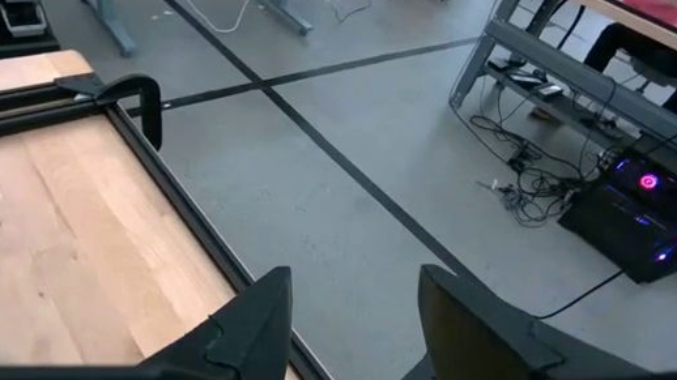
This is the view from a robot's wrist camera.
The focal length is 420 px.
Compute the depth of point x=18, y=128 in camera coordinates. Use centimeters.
That's 54.3 centimeters.
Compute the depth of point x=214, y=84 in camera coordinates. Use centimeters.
That's 232.0 centimeters.
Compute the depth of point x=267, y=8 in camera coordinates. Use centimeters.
That's 320.3 centimeters.
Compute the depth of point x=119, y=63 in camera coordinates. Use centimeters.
That's 223.0 centimeters.
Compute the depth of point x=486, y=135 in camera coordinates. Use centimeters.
That's 265.5 centimeters.
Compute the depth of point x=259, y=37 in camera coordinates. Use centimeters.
That's 285.9 centimeters.
